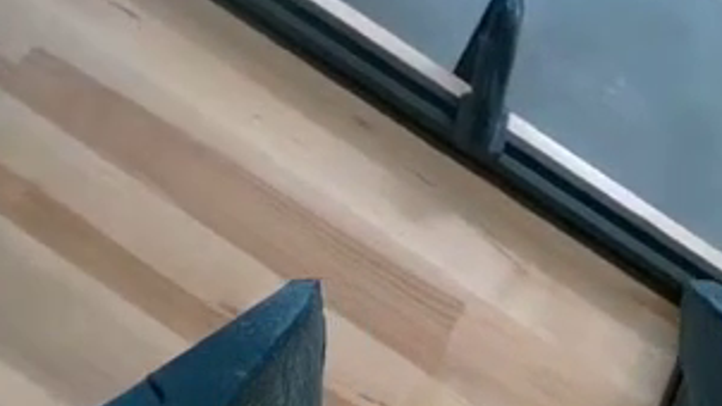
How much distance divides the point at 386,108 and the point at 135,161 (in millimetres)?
118

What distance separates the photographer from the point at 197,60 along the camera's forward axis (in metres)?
0.375

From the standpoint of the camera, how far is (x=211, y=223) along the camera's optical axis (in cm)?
34.4

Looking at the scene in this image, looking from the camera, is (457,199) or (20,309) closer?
(20,309)

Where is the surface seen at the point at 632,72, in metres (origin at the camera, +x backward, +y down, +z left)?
(-1.595, -0.277, -0.578)

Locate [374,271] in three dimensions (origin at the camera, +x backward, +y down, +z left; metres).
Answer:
(-0.350, 0.030, -0.007)

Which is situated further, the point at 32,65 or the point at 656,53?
the point at 656,53

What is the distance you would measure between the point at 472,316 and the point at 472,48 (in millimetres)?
148

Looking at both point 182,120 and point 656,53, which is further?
point 656,53

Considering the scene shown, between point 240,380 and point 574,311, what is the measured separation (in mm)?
306

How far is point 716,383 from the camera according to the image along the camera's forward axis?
3.59 inches

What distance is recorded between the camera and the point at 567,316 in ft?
1.178

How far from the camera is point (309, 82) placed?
38.2 cm

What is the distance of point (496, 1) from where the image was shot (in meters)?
0.381

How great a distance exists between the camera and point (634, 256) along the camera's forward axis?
36.4 centimetres

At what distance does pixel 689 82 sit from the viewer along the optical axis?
161.6 cm

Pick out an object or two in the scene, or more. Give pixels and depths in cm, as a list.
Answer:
- black frame rail (378, 56): 37.7 cm

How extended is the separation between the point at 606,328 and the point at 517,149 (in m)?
0.095
